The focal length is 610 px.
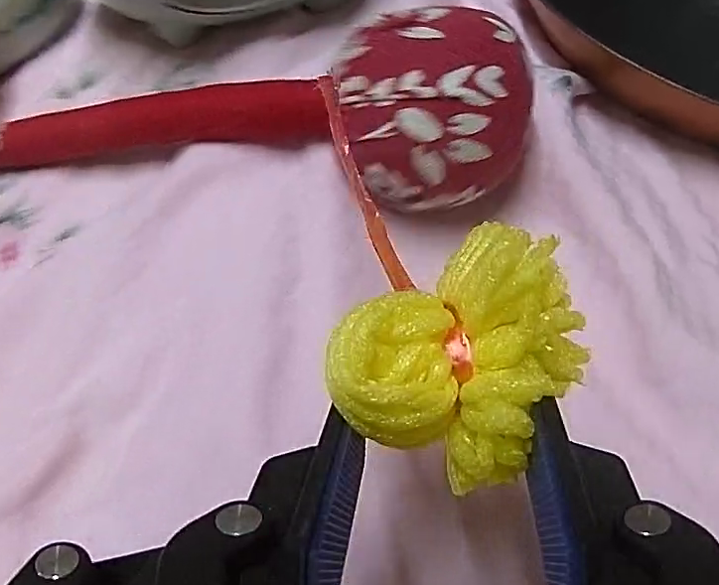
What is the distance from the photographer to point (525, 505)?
177 millimetres

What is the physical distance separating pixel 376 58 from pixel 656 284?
0.13m

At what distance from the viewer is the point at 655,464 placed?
0.18 m

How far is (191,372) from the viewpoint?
20.1 cm

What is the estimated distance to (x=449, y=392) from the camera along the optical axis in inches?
4.07

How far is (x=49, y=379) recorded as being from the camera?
210 mm

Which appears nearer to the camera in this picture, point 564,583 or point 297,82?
point 564,583

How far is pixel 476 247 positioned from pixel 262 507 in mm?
70

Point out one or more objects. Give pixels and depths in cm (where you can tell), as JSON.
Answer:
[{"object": "counter", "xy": [47, 369], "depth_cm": 21.3}, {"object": "yellow mesh wad", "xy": [454, 360]}]

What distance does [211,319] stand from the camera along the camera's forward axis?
8.30 inches

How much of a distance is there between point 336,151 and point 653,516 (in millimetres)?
202

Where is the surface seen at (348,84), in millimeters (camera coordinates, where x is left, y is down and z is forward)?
(5, -74, 210)

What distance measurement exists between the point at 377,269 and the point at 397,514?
3.52 inches

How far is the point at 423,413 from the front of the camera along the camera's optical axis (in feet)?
0.33

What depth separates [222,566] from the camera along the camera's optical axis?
0.07 metres

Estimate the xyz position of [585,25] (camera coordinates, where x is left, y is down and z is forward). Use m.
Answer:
(-0.129, -0.156, 0.315)

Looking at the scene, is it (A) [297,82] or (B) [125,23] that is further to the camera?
(B) [125,23]

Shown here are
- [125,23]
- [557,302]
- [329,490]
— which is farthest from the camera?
[125,23]
